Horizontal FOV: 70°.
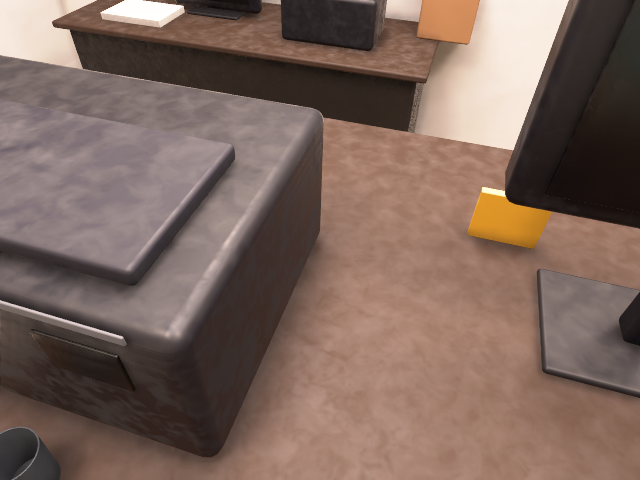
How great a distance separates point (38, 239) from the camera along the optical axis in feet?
1.757

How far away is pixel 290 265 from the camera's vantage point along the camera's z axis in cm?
84.3

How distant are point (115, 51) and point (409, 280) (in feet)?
6.169

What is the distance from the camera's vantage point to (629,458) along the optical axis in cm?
71.5

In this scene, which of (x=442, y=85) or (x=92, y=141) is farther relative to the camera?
(x=442, y=85)

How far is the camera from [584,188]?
643 millimetres

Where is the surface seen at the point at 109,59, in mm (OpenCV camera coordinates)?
(-993, -851, 2161)

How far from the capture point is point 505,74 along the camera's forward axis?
222.3cm

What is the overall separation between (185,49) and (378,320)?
1650 mm

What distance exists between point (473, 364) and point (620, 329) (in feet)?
0.972

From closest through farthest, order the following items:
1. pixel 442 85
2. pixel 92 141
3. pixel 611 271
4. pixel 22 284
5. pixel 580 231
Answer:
pixel 22 284 → pixel 92 141 → pixel 611 271 → pixel 580 231 → pixel 442 85

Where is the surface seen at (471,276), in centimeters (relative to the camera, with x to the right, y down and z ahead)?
(32.5, 7.8, 98.3)

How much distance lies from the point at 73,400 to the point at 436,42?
75.89 inches

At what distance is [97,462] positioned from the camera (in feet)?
2.267

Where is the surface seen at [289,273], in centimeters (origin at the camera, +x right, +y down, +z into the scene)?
(-5.7, 6.2, 84.9)

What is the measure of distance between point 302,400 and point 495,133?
2.095 m

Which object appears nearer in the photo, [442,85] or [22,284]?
[22,284]

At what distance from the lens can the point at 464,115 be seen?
95.19 inches

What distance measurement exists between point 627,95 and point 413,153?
78.3 cm

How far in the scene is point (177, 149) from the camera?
26.74 inches

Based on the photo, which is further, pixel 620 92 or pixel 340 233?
pixel 340 233

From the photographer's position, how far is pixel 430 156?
1314 millimetres

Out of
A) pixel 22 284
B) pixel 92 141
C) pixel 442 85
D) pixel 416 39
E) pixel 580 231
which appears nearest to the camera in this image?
pixel 22 284
